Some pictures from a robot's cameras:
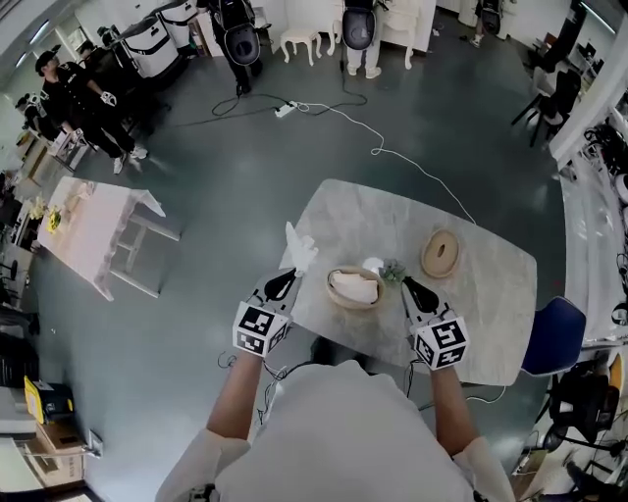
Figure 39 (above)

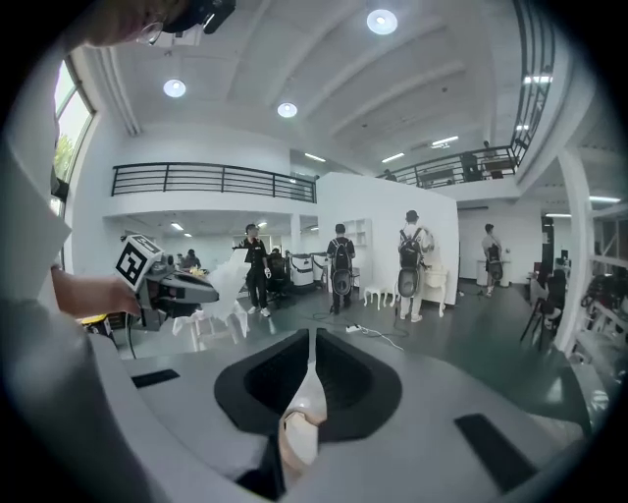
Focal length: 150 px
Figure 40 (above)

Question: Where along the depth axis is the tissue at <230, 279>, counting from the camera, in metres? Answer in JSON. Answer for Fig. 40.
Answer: {"answer_m": 0.30}

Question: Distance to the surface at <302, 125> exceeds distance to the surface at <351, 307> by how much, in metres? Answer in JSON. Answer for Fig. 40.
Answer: {"answer_m": 1.62}

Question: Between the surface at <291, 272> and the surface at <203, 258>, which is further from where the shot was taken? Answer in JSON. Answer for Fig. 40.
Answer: {"answer": "surface at <203, 258>"}

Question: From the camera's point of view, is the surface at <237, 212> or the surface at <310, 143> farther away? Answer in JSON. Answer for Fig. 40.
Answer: {"answer": "surface at <310, 143>"}

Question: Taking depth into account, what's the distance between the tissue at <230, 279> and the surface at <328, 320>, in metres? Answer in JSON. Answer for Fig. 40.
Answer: {"answer_m": 2.47}

